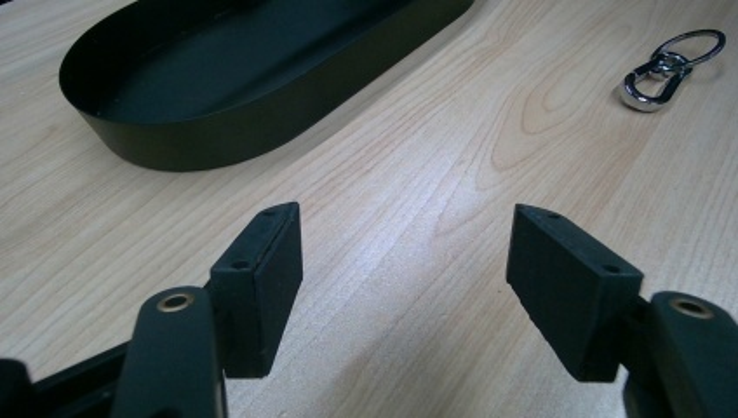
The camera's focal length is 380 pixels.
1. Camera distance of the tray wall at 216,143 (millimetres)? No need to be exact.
175 millimeters
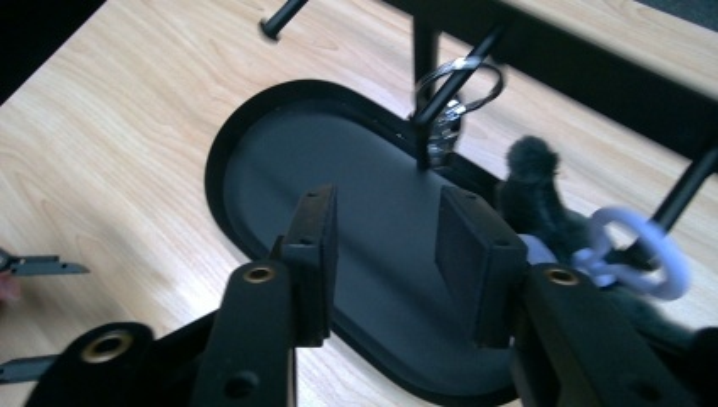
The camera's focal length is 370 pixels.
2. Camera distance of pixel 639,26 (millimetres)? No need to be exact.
311 millimeters
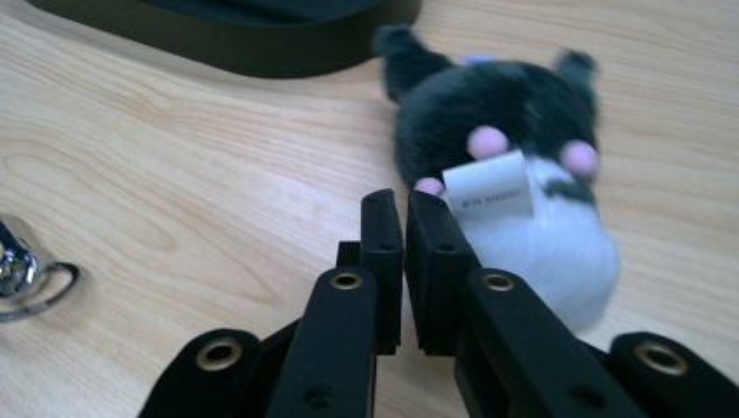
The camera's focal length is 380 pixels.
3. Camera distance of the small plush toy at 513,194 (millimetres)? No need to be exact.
100 millimeters
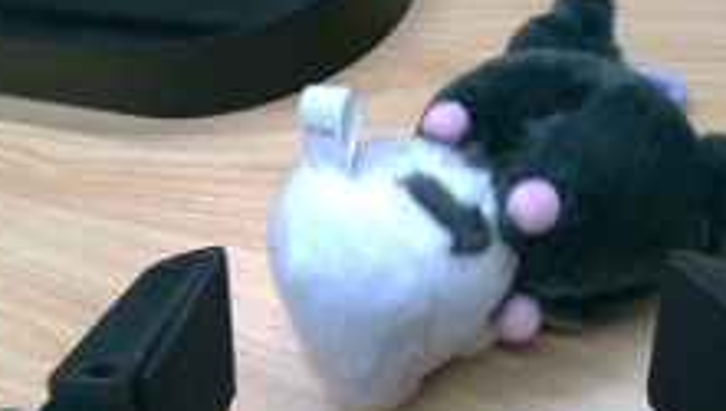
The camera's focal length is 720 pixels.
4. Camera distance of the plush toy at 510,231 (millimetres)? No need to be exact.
145 millimeters
